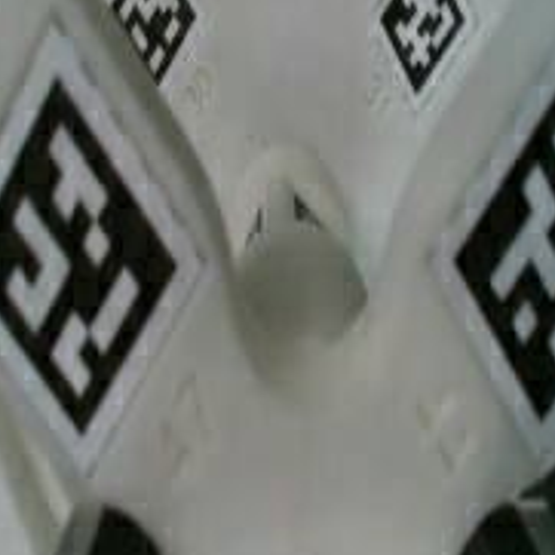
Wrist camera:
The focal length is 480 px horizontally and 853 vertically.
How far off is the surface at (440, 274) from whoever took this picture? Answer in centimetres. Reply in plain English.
The surface at (440, 274) lies at roughly 6 cm from the camera.

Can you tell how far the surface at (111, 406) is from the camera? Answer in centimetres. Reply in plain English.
The z-distance from the camera to the surface at (111, 406) is 7 cm.

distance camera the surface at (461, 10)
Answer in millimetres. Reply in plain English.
The distance between the lens and the surface at (461, 10) is 160 mm.

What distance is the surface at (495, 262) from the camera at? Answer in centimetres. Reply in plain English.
The distance from the camera to the surface at (495, 262) is 6 cm.

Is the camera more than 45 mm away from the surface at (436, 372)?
yes

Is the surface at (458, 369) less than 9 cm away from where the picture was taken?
yes

